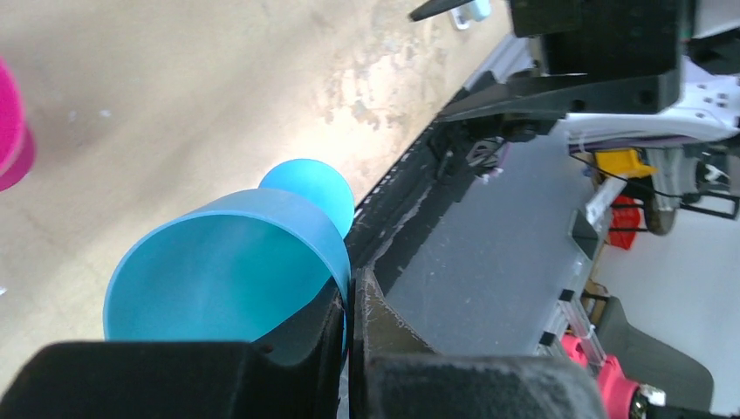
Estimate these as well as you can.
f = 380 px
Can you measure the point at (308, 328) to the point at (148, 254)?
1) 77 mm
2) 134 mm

1)

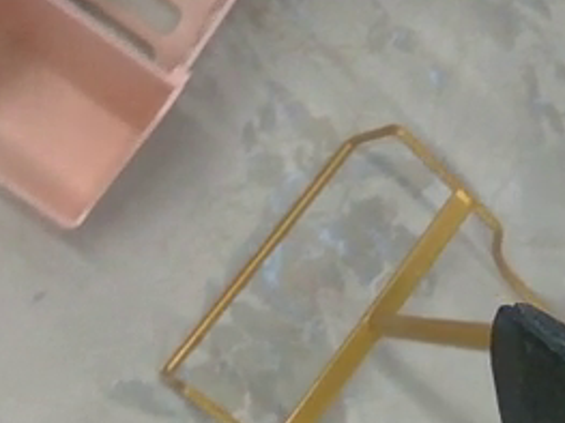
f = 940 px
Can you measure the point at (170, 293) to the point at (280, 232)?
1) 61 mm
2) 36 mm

1)

